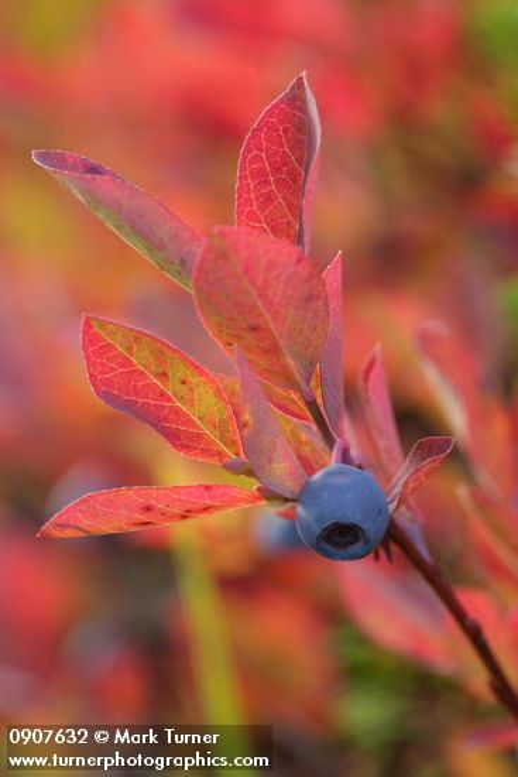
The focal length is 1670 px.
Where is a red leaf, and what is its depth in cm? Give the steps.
Location: (146, 509)
Opposite edges: (41, 529), (259, 495)
Apparent span = sqrt((259 - 41)**2 + (529 - 495)**2) = 221 px
True span ~ 1.9 cm
Depth = focal length * true span / apparent span = 1670 * 1.9 / 221 = 14.4 cm
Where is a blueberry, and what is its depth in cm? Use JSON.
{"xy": [342, 513], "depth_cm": 13.5}
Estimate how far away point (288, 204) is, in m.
0.15
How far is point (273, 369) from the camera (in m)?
0.14
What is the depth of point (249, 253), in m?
0.13
